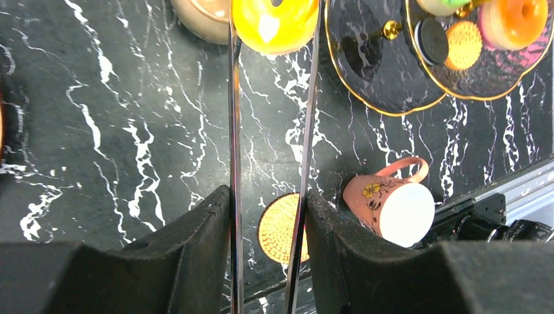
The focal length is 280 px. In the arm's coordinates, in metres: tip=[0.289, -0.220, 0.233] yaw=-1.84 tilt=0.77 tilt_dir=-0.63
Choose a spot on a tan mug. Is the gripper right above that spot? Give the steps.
Tan mug: pixel (391, 203)
Where the gripper would land: (213, 145)
Gap right in the picture ~ 0.189 m
Gap up in the picture ~ -0.061 m
Picture right, in the arm's axes = (cos(yaw), sin(yaw)) = (cos(-1.84), sin(-1.84)) = (-0.266, -0.964)
Picture up, in the arm's axes = (-sin(yaw), cos(yaw)) = (0.964, -0.266)
Move = gap right * picture right + gap up * picture up = 0.189 * (-0.266, -0.964) + (-0.061) * (0.964, -0.266) = (-0.109, -0.166) m
Target = tip + move = (0.289, -0.220) + (-0.109, -0.166) = (0.180, -0.386) m
Length of the move = sqrt((-0.109)**2 + (-0.166)**2) = 0.199 m
Lined up (within 0.02 m)? 0.199 >= 0.02, so no
